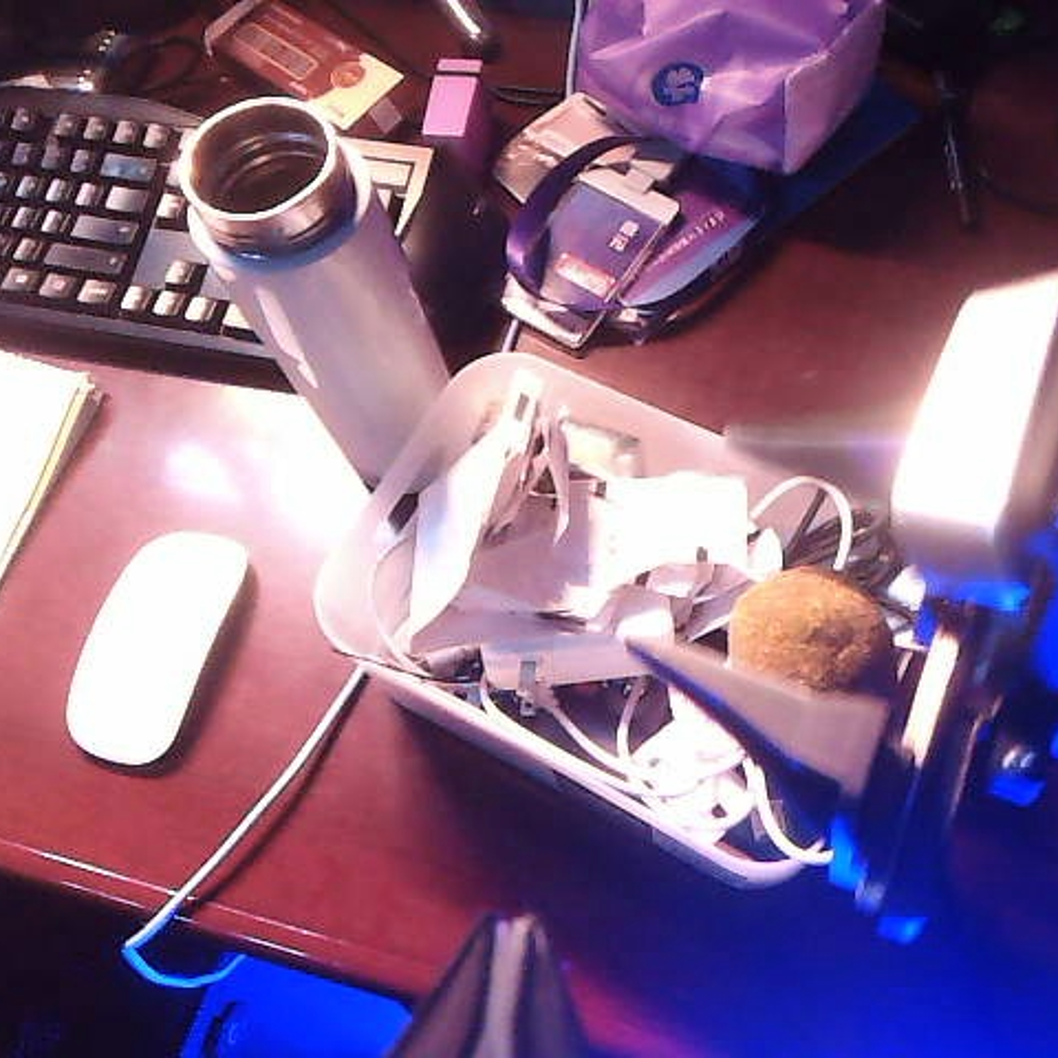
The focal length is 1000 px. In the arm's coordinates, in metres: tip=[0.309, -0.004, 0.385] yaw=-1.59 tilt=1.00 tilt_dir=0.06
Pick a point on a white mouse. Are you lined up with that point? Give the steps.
White mouse: at (170, 600)
Going straight down, the gripper lands at: (678, 1042)
Error right in the picture ≈ -0.244 m
Error up in the picture ≈ 0.184 m
Picture right, in the arm's axes = (cos(yaw), sin(yaw)) = (cos(-1.59), sin(-1.59)) = (-0.019, -1.000)
Picture up, in the arm's axes = (-sin(yaw), cos(yaw)) = (1.000, -0.019)
Move = error right × picture right + error up × picture up = -0.244 × (-0.019, -1.000) + 0.184 × (1.000, -0.019) = (0.189, 0.241) m
New position = tip + move = (0.309, -0.004) + (0.189, 0.241) = (0.498, 0.237) m
Length of the move = √(0.189² + 0.241²) = 0.306 m
Lined up (within 0.02 m)? 0.306 ≥ 0.02, so no
